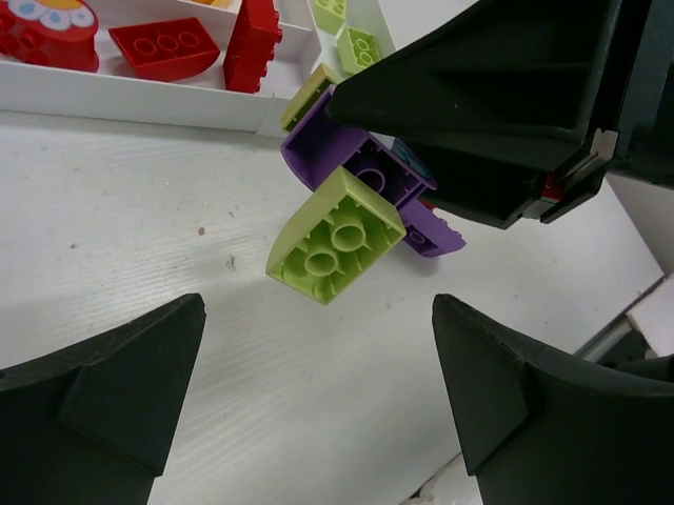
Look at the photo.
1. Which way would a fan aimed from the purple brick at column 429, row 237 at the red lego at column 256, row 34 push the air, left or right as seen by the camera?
left
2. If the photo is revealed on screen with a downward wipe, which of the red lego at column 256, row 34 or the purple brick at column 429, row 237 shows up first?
the red lego
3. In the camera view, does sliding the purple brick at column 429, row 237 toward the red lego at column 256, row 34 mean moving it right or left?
left
